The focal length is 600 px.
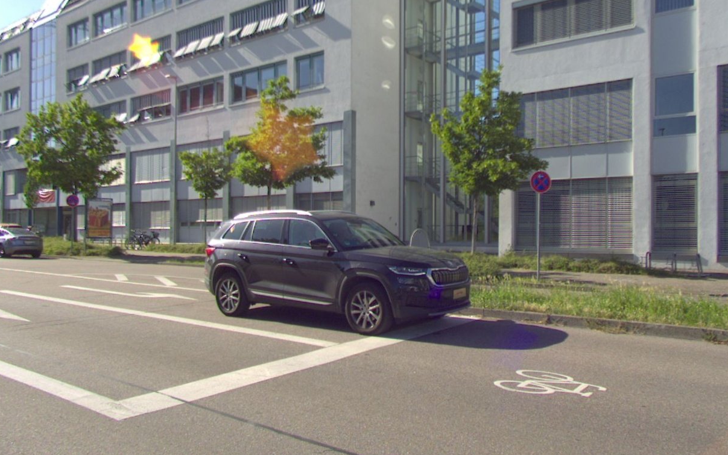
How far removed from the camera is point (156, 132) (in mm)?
40255

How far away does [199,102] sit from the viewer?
1612 inches

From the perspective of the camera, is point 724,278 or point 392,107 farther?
point 392,107

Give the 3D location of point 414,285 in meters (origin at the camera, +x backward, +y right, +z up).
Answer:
(-7.61, 0.63, -0.72)

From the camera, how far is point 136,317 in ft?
31.4

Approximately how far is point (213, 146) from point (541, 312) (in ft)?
101

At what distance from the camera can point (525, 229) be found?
2477 centimetres

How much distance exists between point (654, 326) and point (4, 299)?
39.1ft

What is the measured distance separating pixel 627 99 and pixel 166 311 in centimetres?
2130

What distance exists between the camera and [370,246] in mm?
8478

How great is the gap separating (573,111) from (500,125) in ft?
14.6

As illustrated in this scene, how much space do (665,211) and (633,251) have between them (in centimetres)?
502

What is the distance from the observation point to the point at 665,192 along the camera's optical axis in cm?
2157

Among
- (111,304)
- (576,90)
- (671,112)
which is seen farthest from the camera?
(671,112)

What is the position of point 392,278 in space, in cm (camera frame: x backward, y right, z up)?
(-770, 37, -63)

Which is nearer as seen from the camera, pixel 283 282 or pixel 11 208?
pixel 283 282

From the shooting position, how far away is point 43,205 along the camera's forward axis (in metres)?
50.6

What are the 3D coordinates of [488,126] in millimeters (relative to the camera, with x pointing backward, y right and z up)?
(-21036, 4345, 3424)

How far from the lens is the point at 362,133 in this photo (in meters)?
30.8

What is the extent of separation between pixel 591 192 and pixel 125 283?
17.1 metres

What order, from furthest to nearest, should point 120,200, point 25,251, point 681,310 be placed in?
point 120,200, point 25,251, point 681,310

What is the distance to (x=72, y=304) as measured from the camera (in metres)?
11.4

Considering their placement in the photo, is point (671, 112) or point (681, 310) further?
point (671, 112)
